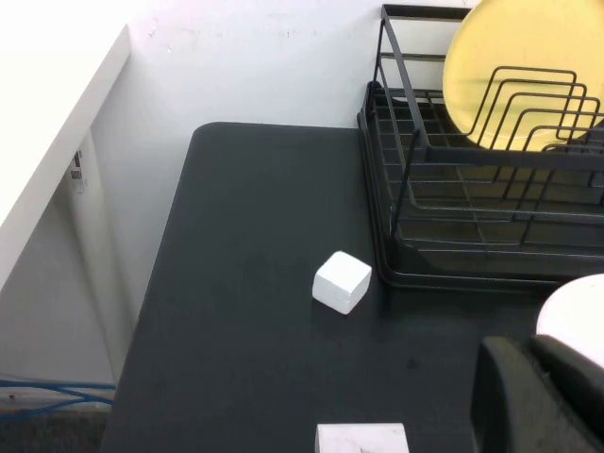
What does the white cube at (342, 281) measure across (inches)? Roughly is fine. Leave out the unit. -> 2
